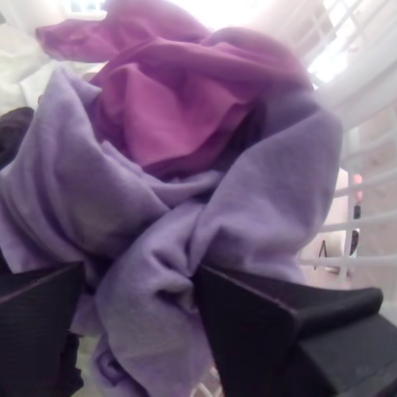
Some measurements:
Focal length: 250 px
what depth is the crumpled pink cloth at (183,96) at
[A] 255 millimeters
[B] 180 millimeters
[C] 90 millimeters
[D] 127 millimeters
D

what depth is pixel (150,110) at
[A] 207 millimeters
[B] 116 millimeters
B

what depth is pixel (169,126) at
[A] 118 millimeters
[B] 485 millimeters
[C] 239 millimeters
A

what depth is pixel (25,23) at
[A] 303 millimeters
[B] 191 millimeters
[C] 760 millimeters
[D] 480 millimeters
B

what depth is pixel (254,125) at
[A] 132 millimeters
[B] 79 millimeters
A

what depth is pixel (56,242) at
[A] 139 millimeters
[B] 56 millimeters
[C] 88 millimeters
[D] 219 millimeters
C

